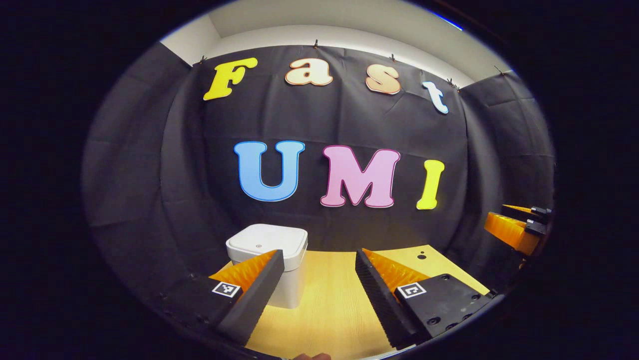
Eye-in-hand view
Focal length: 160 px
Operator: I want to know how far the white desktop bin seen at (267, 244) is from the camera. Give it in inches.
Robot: about 15.4 in
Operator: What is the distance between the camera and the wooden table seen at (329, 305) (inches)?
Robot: about 17.2 in
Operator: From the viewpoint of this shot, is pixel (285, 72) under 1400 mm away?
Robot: yes
